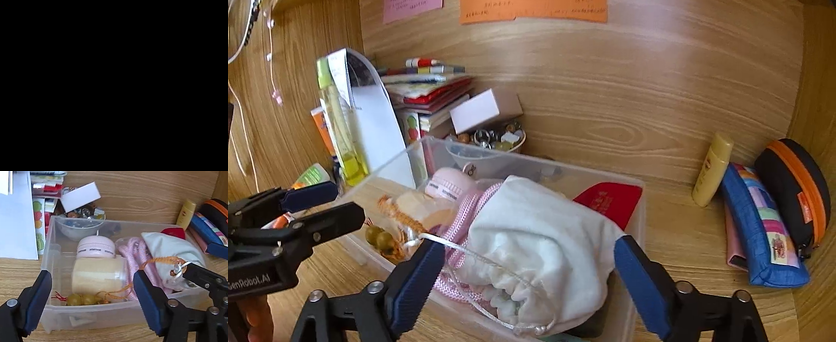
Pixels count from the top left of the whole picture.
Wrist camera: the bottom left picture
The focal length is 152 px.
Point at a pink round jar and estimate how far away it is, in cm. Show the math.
Position in the image: (95, 247)
Endpoints: (77, 247), (115, 246)
Size in the image = √((115 − 77)² + (247 − 246)²) = 38 px
True size ≈ 5.6 cm
Depth = focal length × true size ÷ size in the image = 152 × 5.6 ÷ 38 = 22.4 cm
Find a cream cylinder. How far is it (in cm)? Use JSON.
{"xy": [97, 276], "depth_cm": 17.7}
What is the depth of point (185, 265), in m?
0.14
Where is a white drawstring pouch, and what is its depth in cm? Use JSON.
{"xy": [166, 245], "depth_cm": 18.7}
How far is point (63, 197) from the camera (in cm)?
26.8
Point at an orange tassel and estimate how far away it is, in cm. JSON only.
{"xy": [85, 299], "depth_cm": 16.2}
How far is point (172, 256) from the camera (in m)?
0.17
